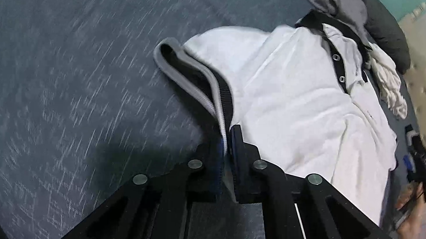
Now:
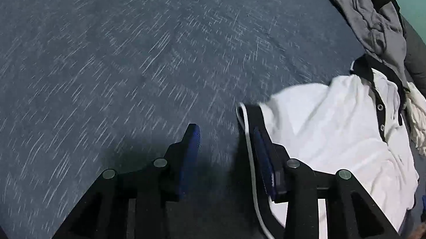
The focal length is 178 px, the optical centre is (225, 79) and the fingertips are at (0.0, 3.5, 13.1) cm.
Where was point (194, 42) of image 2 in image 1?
[115, 3]
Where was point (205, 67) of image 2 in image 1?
[121, 20]
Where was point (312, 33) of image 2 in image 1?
out of view
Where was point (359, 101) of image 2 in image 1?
[310, 50]
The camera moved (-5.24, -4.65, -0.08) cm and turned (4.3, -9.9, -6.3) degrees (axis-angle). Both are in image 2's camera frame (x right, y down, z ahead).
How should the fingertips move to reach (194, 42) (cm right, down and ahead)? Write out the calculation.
Same point in image 1: (115, 3)
Lens distortion: too large to triangulate
Depth by eye ~ 18.7 cm
Right of the camera ~ -3.4 cm
Down from the camera ~ -4.0 cm
Offset = (right, down, depth) - fingertips = (-3.4, -4.0, 18.7) - (0.0, 3.5, 13.1) = (-3.4, -7.5, 5.6) cm
Would the fingertips close on that exact spot? no
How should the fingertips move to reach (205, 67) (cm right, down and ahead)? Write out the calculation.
Same point in image 1: (121, 20)
Lens distortion: too large to triangulate
Depth by eye ~ 17.7 cm
Right of the camera ~ -2.1 cm
Down from the camera ~ -1.3 cm
Offset = (right, down, depth) - fingertips = (-2.1, -1.3, 17.7) - (0.0, 3.5, 13.1) = (-2.1, -4.8, 4.6) cm
Would the fingertips close on that exact spot? no
